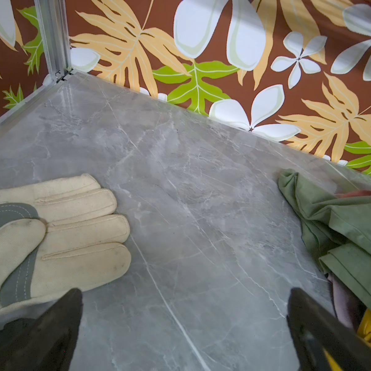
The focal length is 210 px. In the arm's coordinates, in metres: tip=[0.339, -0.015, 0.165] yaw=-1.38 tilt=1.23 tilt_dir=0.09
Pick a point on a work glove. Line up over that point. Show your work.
Work glove: at (1, 240)
Going straight down, the gripper lands at: (139, 350)
Offset right in the image ≈ -0.150 m
Offset up in the image ≈ 0.077 m
Image right, in the arm's axes = (cos(yaw), sin(yaw)) = (cos(-1.38), sin(-1.38)) = (0.190, -0.982)
Image up, in the arm's axes = (-sin(yaw), cos(yaw)) = (0.982, 0.190)
Move = offset right × image right + offset up × image up = -0.150 × (0.190, -0.982) + 0.077 × (0.982, 0.190) = (0.047, 0.162) m
New position = tip + move = (0.339, -0.015) + (0.047, 0.162) = (0.386, 0.147) m
Length of the move = √(0.047² + 0.162²) = 0.169 m
Already lined up (within 0.02 m)? 0.169 ≥ 0.02, so no
